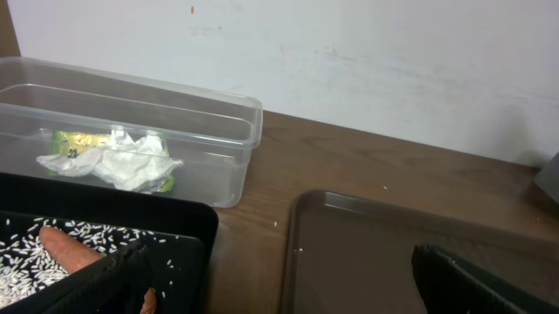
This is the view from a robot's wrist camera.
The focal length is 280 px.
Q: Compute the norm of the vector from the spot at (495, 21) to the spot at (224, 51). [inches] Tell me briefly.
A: 20.0 inches or so.
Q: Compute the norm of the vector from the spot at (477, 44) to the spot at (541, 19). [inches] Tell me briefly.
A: 4.2 inches or so.
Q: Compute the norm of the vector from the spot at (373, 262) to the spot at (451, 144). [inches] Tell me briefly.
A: 17.8 inches or so.
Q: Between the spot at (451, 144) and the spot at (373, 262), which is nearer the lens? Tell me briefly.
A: The spot at (373, 262), it seems.
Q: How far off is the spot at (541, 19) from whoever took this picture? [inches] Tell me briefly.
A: Somewhere near 19.9 inches.
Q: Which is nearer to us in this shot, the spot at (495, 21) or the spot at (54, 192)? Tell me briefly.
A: The spot at (54, 192), it seems.
